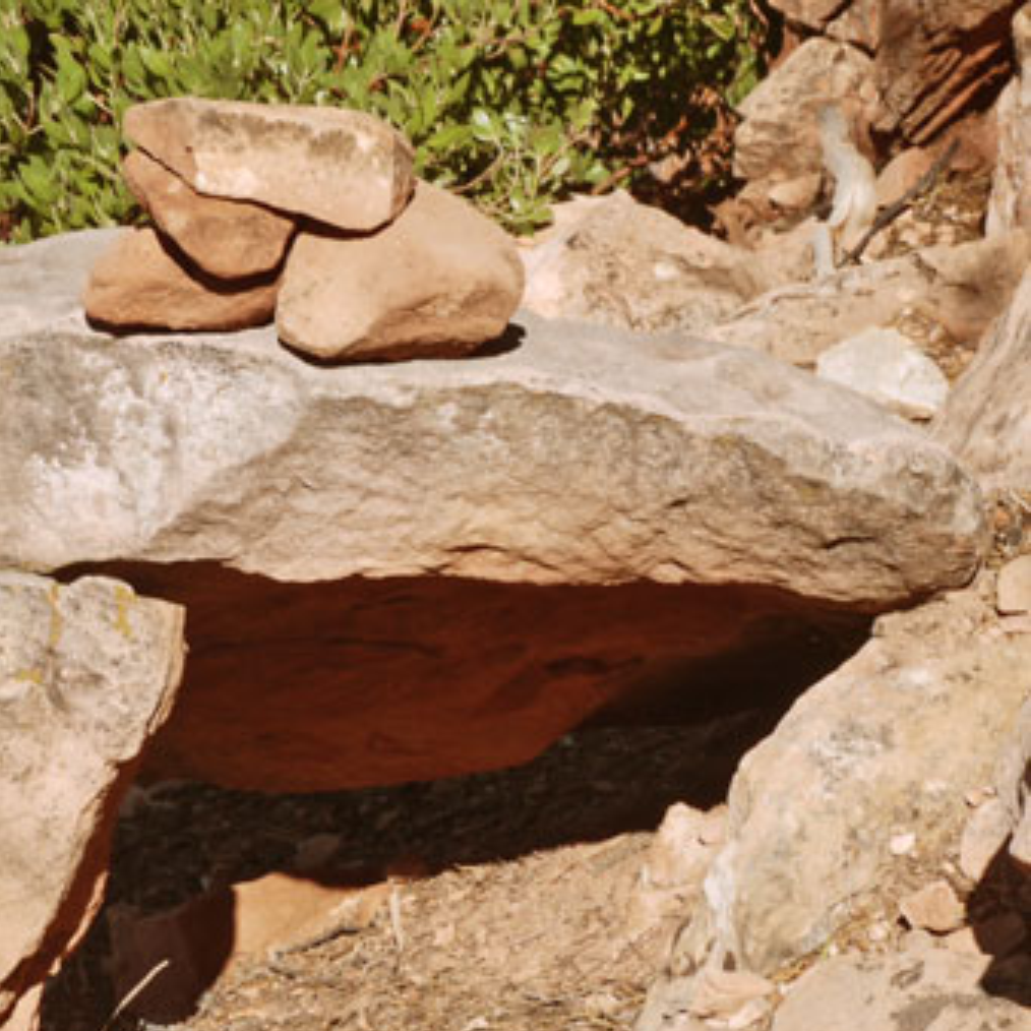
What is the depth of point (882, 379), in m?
5.105
